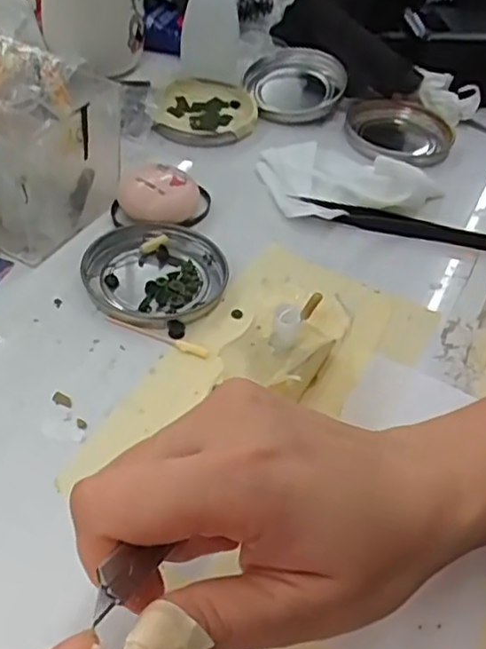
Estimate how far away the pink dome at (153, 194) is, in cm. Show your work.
Edge pixels: (116, 195), (200, 195)
Actual size ≈ 5.0 cm
Size in pixels = 200 - 116 = 84 px
Focal length ≈ 640 px
Distance from the camera = focal length × actual size / size in pixels = 640 × 5.0 / 84 = 38.1 cm
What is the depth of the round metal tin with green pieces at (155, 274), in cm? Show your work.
Edge pixels: (80, 276), (228, 276)
Actual size ≈ 8.3 cm
Size in pixels = 228 - 80 = 148 px
Distance from the camera = focal length × actual size / size in pixels = 640 × 8.3 / 148 = 35.9 cm
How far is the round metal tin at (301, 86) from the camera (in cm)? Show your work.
Edge pixels: (242, 83), (347, 83)
Actual size ≈ 8.0 cm
Size in pixels = 347 - 242 = 105 px
Distance from the camera = focal length × actual size / size in pixels = 640 × 8.0 / 105 = 48.8 cm
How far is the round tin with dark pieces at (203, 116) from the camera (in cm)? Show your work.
Edge pixels: (149, 106), (257, 122)
Actual size ≈ 8.0 cm
Size in pixels = √((257 - 149)² + (122 - 106)²) = 109 px
Distance from the camera = focal length × actual size / size in pixels = 640 × 8.0 / 109 = 47.0 cm
